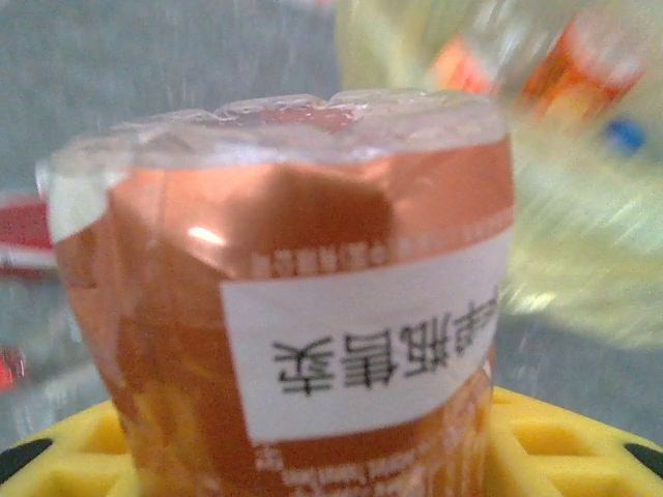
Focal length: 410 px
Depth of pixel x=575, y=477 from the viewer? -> 5 centimeters.
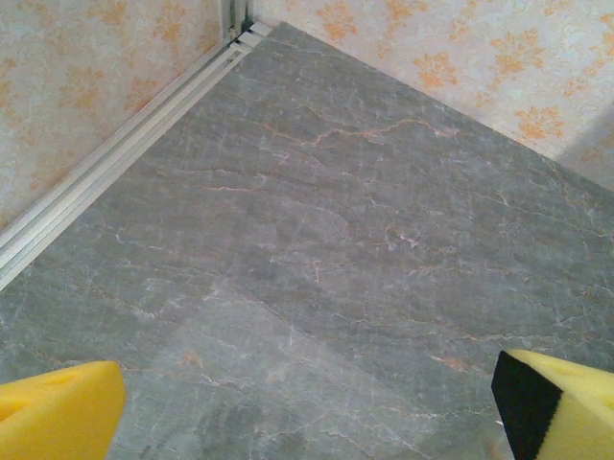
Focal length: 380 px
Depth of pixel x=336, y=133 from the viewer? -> 45 centimeters.
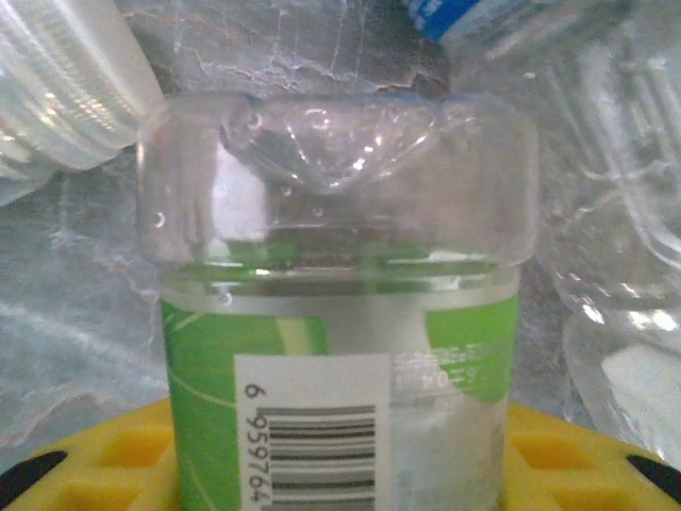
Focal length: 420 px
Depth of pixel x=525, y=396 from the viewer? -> 13 centimeters.
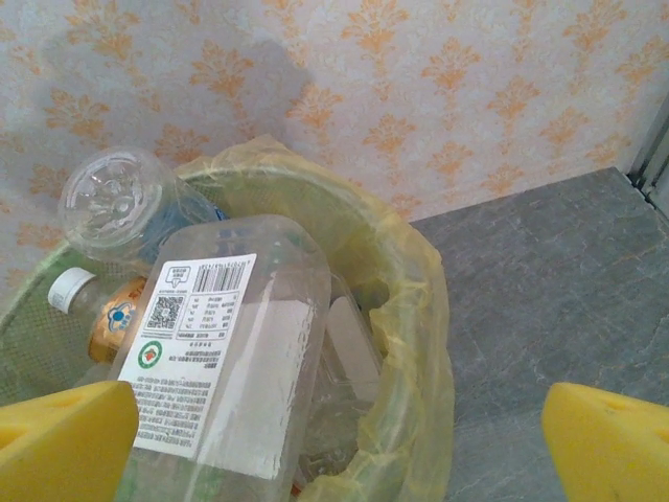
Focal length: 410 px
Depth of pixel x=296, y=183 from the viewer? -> 26 centimeters.
